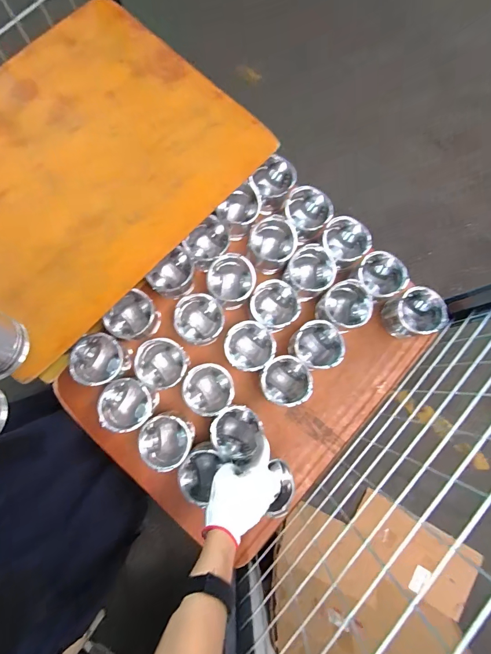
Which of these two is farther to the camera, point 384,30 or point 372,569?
point 384,30

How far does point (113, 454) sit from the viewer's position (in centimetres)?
66.6

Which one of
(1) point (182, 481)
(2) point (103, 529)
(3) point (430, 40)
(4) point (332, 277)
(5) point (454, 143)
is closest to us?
(2) point (103, 529)

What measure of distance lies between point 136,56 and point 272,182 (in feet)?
1.238

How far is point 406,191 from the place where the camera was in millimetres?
1826

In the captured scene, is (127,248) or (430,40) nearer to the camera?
(127,248)

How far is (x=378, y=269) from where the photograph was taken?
2.254 feet

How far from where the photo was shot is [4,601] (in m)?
0.318

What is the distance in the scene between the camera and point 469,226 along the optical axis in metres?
1.445

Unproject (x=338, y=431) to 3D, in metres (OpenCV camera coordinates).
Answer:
(0.188, 0.211, 0.686)

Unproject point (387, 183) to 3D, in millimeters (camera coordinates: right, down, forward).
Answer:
(769, -781, 1841)

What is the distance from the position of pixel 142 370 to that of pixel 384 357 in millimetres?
489

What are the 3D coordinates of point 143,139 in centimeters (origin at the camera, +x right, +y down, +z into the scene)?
(-19.8, -36.4, 65.6)

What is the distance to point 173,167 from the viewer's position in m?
0.643

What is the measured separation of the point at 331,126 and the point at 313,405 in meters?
1.495

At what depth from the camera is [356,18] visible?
148.2cm

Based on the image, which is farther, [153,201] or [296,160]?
[296,160]

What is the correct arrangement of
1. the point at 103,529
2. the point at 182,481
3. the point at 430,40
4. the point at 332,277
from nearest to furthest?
1. the point at 103,529
2. the point at 182,481
3. the point at 332,277
4. the point at 430,40

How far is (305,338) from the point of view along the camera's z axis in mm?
690

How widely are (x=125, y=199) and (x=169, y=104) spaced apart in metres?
0.228

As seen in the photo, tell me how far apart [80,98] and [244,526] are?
0.833 meters

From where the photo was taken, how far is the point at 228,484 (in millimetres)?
507

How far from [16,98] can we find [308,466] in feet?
3.023
